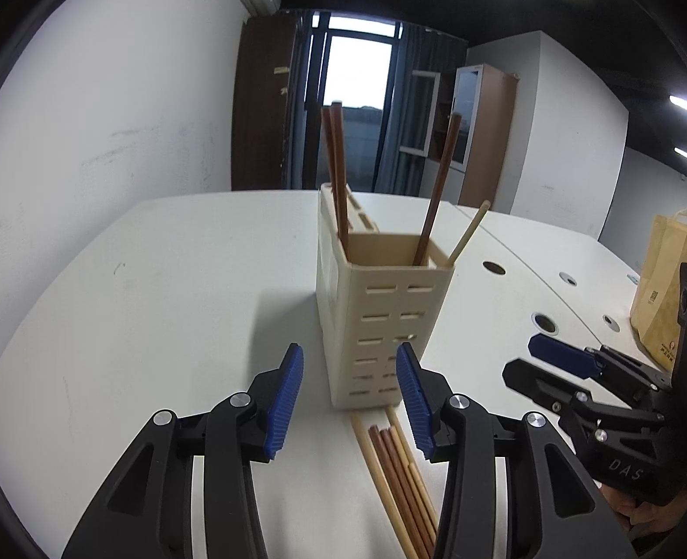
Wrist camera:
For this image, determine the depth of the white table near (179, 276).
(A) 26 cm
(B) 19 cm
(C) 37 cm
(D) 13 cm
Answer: C
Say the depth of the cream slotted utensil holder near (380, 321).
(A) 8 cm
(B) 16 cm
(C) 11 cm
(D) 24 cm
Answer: B
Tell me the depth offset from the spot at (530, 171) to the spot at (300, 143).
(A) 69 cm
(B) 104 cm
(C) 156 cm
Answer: B
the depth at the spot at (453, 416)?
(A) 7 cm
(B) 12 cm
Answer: A
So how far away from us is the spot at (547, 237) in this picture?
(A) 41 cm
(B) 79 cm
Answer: B
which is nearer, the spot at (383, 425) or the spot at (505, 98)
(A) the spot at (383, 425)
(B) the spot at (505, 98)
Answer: A
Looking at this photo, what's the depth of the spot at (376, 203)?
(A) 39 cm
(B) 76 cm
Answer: B
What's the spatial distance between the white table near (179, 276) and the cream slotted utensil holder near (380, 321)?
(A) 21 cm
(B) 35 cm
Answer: B
